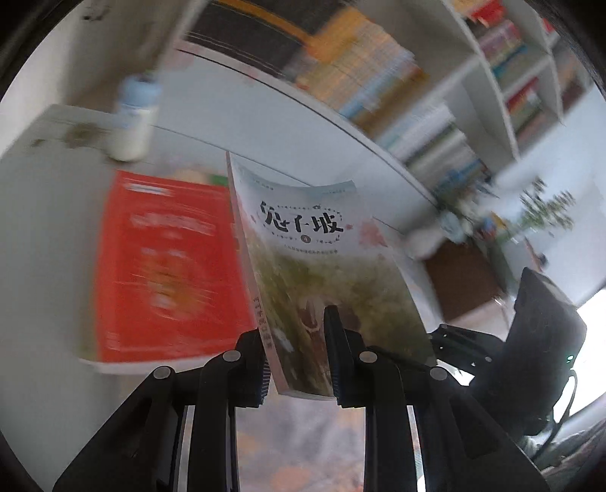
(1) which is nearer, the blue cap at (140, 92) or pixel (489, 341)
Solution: pixel (489, 341)
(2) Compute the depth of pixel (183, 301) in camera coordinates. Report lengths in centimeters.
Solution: about 20.0 centimeters
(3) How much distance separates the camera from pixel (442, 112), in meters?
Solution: about 0.432 meters
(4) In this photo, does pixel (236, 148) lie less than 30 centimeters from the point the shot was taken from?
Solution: nope
